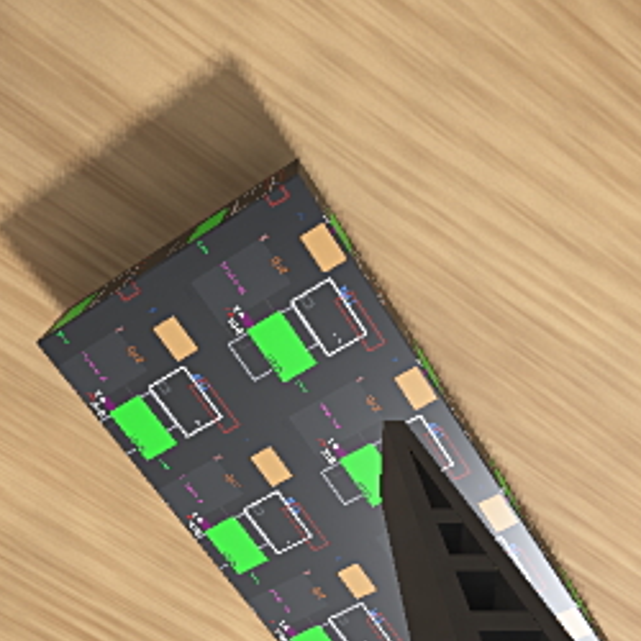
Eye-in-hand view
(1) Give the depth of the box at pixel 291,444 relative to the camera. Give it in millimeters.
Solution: 206 mm.
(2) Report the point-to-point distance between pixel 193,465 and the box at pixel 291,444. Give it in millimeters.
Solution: 31 mm.
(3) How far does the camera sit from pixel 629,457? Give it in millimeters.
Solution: 247 mm.
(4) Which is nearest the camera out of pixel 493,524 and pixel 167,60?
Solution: Pixel 167,60.
